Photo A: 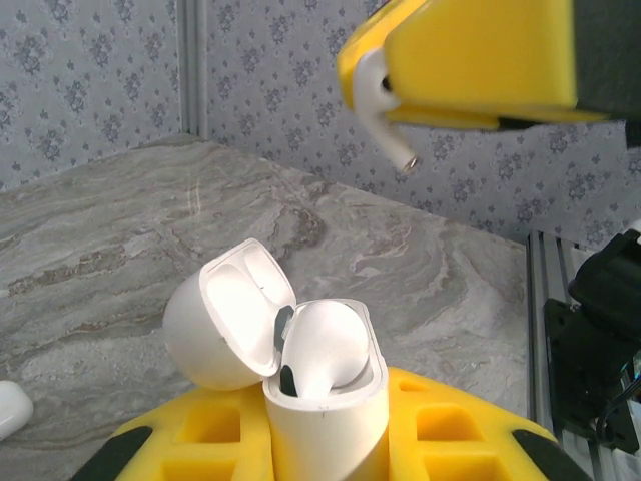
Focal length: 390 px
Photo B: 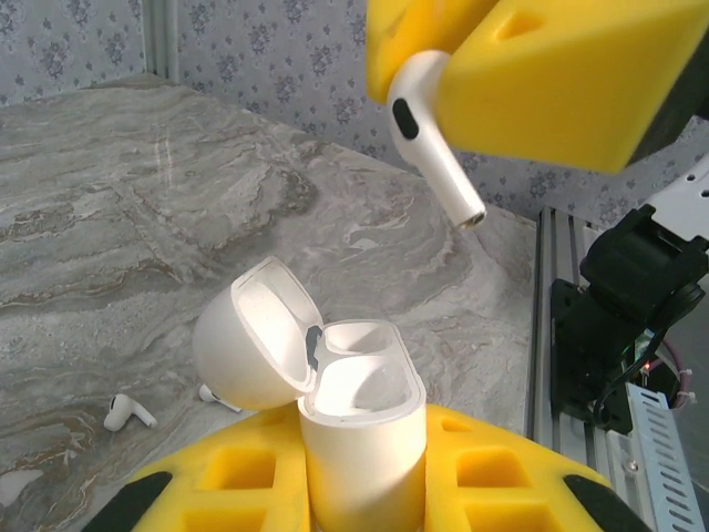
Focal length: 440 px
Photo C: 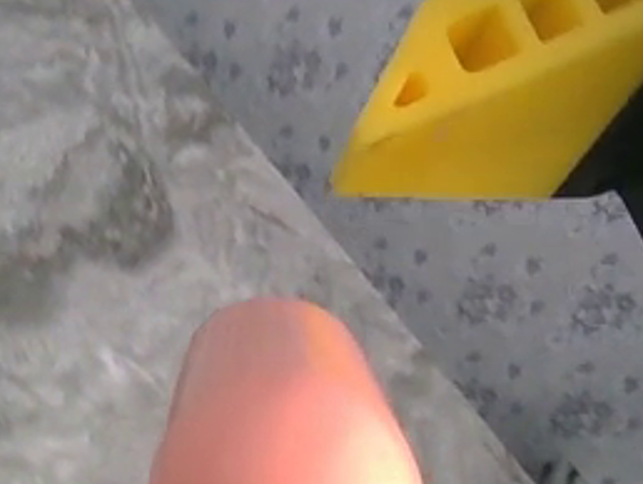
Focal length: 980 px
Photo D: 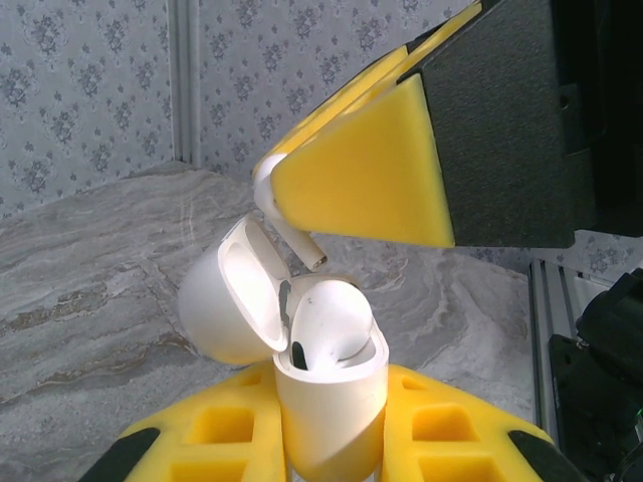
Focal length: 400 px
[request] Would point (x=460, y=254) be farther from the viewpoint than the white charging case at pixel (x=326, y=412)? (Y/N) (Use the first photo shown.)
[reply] Y
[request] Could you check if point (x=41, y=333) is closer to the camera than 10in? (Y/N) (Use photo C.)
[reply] N
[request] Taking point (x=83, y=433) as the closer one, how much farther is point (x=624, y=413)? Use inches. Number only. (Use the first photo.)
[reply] 3.2
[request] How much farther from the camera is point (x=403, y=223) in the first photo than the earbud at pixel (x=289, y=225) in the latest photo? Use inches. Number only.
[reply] 21.5
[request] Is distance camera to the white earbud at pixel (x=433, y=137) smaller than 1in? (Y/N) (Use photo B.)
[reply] N
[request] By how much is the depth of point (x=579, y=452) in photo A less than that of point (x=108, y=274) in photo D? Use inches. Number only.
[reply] 5.1
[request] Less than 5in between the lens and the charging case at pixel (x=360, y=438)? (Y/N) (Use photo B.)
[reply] Y
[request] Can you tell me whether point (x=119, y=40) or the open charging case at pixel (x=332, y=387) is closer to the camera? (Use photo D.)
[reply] open charging case at pixel (x=332, y=387)
